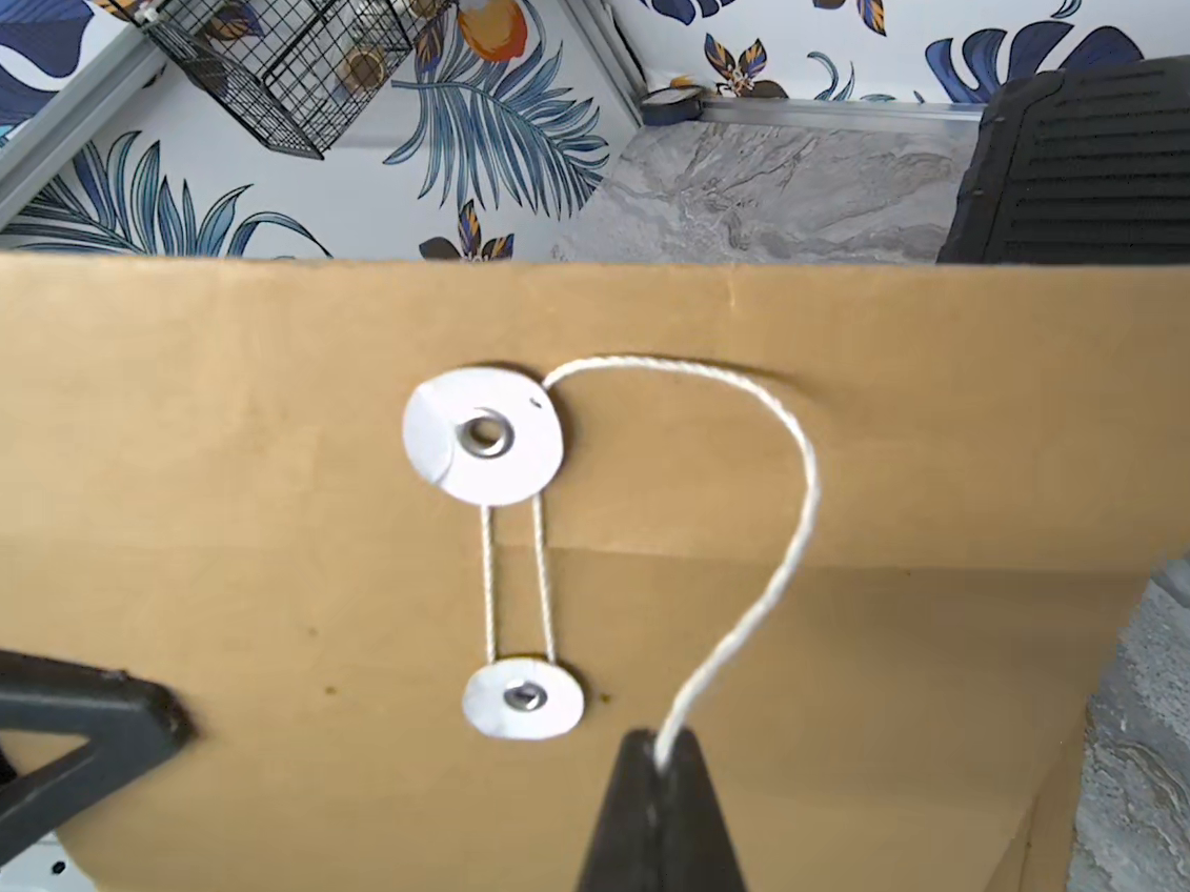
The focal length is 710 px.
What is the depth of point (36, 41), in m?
0.527
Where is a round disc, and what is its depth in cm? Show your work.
Pixel: (523, 695)
Endpoints: (463, 698), (584, 698)
Size in pixels = 584 − 463 = 121 px
Physical size ≈ 2.4 cm
Distance from the camera = focal length × physical size ÷ size in pixels = 710 × 2.4 ÷ 121 = 14.1 cm
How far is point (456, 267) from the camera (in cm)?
9.3
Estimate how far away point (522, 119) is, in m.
0.843
